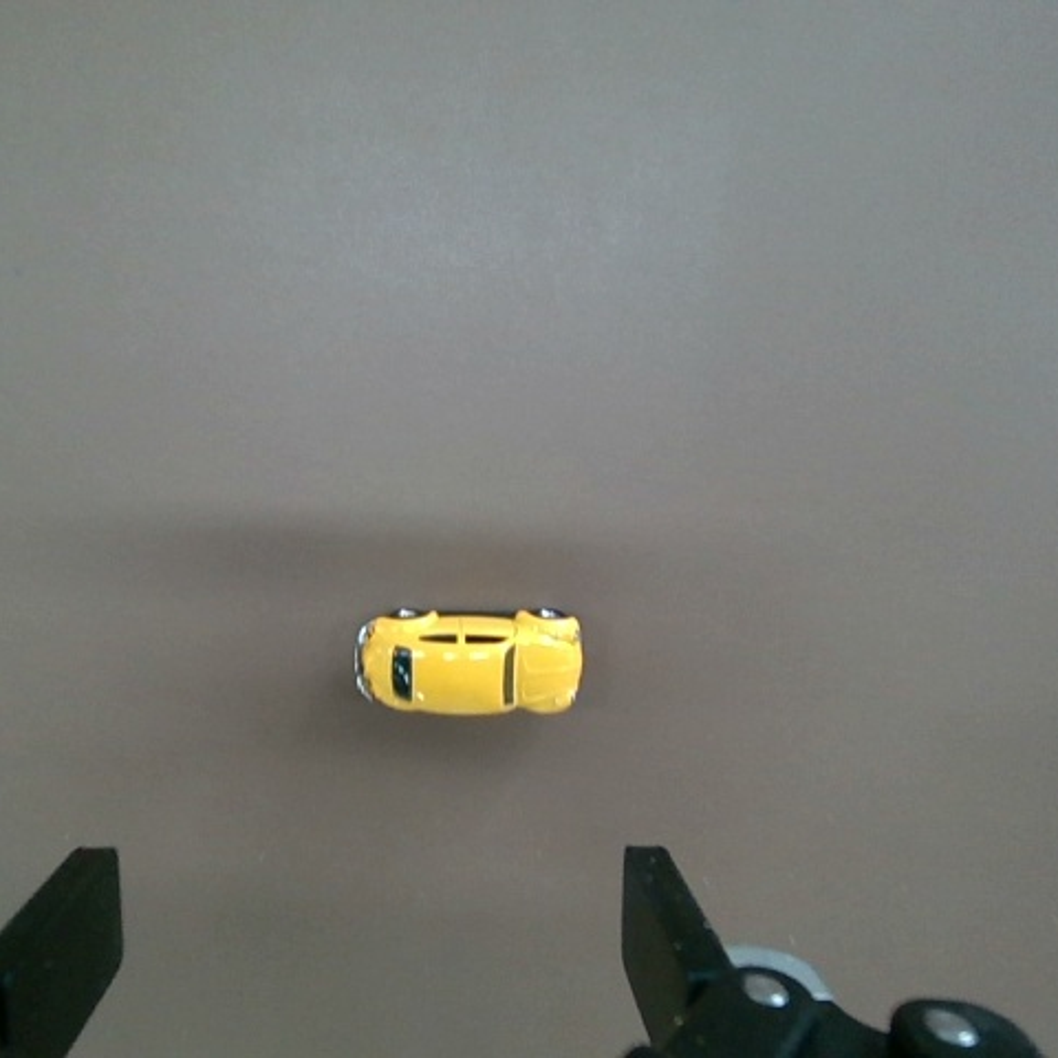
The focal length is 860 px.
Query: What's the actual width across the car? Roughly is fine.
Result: approximately 2 inches
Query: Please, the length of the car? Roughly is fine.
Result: approximately 4 inches
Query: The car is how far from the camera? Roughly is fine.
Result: approximately 16 inches
